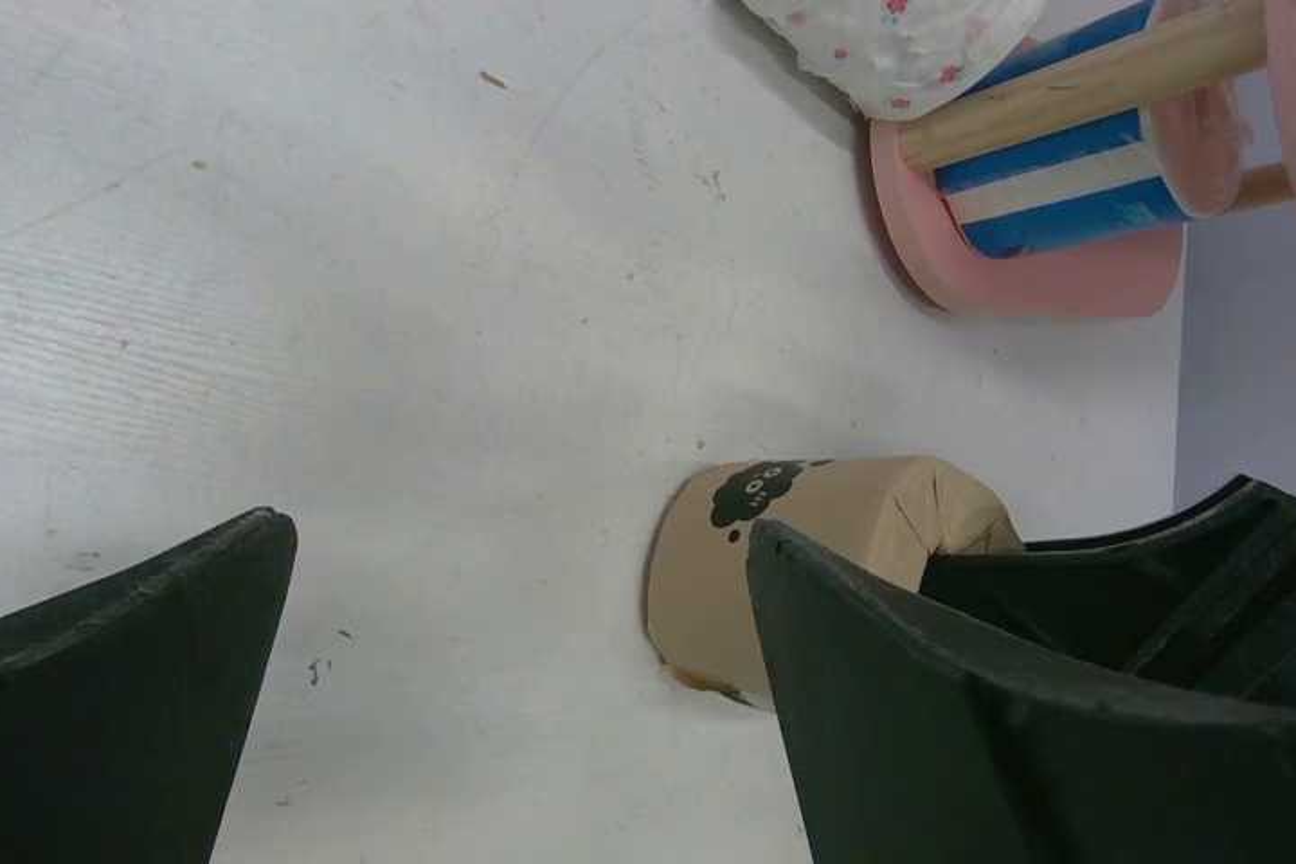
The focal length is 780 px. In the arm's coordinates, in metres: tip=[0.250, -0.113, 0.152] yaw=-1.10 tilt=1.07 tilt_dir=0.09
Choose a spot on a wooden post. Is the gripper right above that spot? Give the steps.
Wooden post: pixel (1201, 49)
Going straight down, the gripper lands at: (297, 511)
Error right in the image ≈ 0.307 m
Error up in the image ≈ 0.186 m
Image right, in the arm's axes = (cos(yaw), sin(yaw)) = (cos(-1.10), sin(-1.10)) = (0.454, -0.891)
Image up, in the arm's axes = (-sin(yaw), cos(yaw)) = (0.891, 0.454)
Move = error right × image right + error up × image up = 0.307 × (0.454, -0.891) + 0.186 × (0.891, 0.454) = (0.305, -0.189) m
Goal = tip + move = (0.250, -0.113) + (0.305, -0.189) = (0.555, -0.302) m
Length of the move = √(0.305² + (-0.189)²) = 0.359 m
Lined up (within 0.02 m)? 0.359 ≥ 0.02, so no
